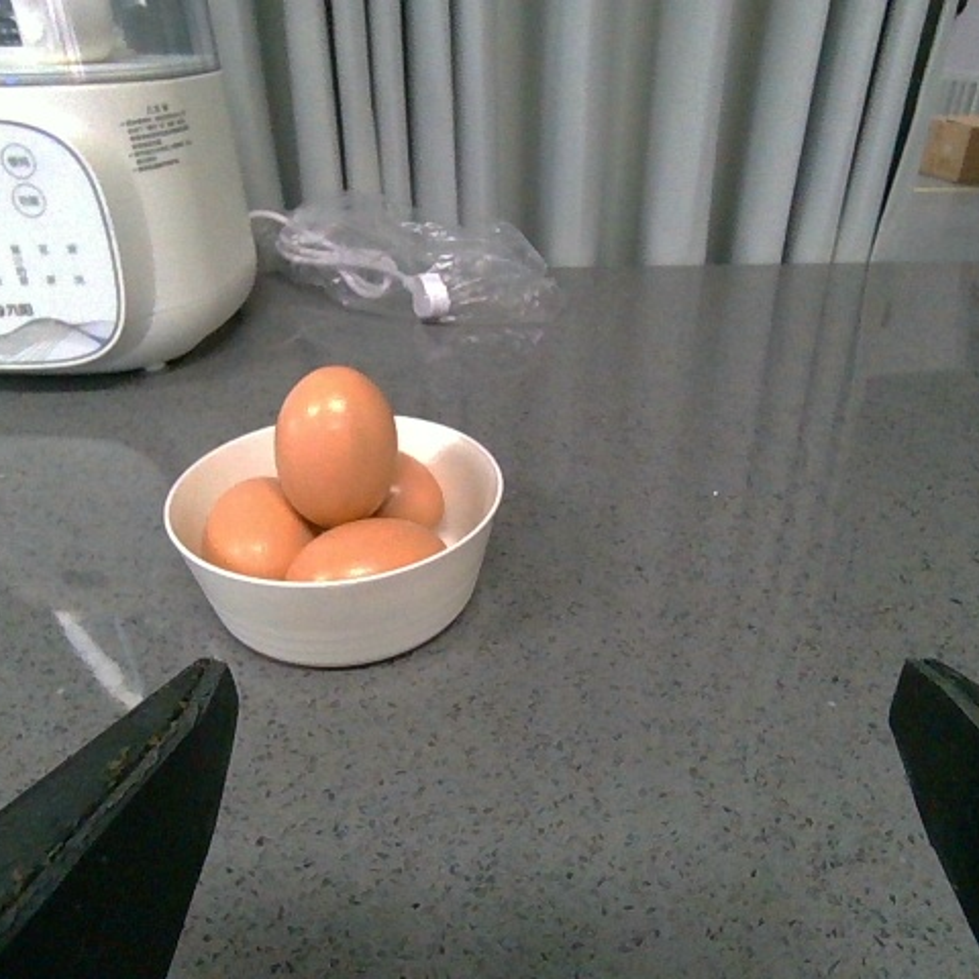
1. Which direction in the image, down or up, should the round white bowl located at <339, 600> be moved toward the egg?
up
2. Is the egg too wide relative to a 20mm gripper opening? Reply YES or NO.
YES
